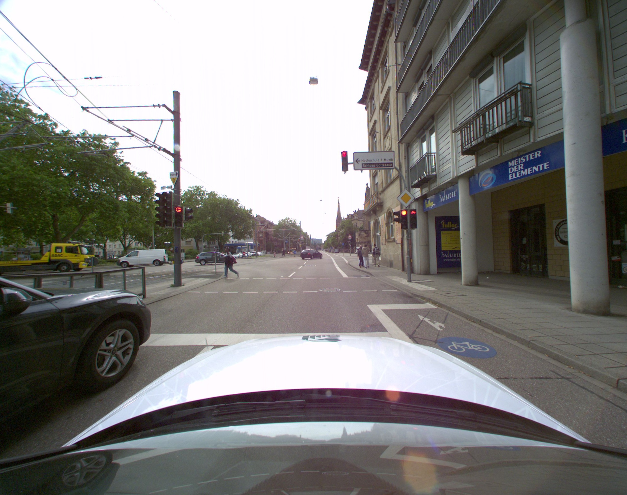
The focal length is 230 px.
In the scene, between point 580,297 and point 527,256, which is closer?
point 580,297

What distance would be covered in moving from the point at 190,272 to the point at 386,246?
1389 centimetres

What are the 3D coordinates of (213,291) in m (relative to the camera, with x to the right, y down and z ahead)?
(-3.75, 1.60, 8.43)

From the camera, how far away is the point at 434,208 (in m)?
12.2

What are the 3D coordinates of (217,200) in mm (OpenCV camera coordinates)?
(-27970, -12602, 65504)

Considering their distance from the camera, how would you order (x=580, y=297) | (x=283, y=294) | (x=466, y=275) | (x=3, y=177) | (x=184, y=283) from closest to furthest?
(x=580, y=297)
(x=283, y=294)
(x=466, y=275)
(x=184, y=283)
(x=3, y=177)

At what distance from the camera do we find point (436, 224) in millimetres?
12253

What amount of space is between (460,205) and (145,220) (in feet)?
145

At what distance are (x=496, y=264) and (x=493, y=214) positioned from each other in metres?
2.52

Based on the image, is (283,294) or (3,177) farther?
(3,177)

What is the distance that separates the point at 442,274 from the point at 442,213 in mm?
3130

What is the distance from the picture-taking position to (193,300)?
22.4 feet

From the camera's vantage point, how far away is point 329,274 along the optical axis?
44.9 ft

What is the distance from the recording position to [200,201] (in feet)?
247

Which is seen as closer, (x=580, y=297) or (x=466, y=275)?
(x=580, y=297)

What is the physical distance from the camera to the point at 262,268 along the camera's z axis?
18534 millimetres

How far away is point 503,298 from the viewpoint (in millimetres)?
5968

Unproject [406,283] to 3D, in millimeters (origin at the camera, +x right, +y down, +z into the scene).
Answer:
(3593, 1516, 9536)

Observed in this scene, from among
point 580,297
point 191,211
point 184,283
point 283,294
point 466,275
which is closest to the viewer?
point 580,297

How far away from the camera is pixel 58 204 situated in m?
25.0

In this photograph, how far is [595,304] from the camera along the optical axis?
4.57 m

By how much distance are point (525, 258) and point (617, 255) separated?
2.64 metres

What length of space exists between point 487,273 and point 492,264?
1526 millimetres
